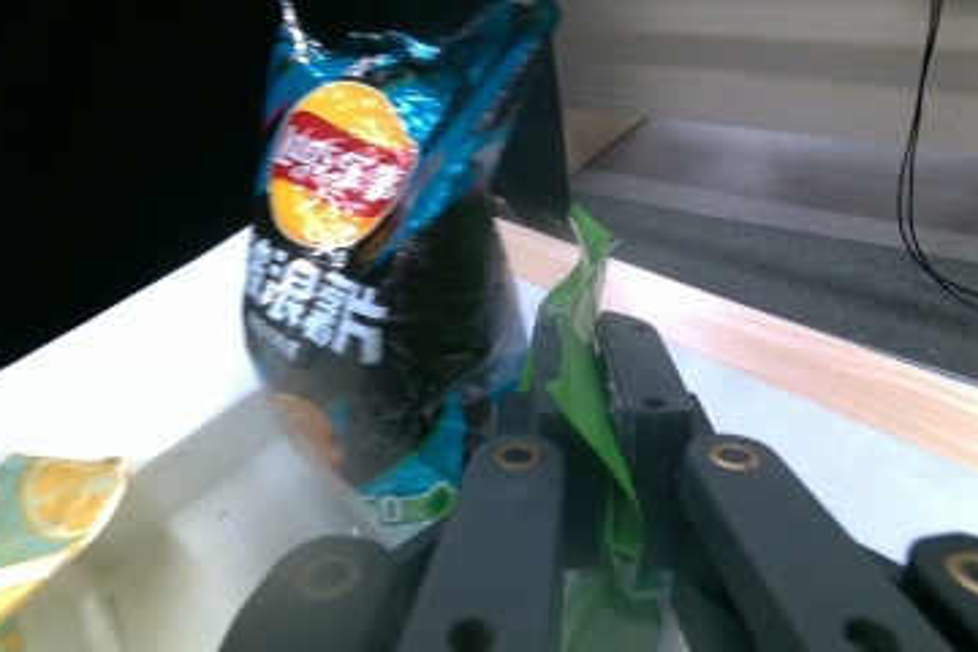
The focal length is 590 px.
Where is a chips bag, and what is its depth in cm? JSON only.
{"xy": [384, 319], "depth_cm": 16.7}
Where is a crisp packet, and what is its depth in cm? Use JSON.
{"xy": [39, 501], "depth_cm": 23.0}
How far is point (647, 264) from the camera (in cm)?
148.9
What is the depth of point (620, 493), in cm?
7.9
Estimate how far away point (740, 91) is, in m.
1.342
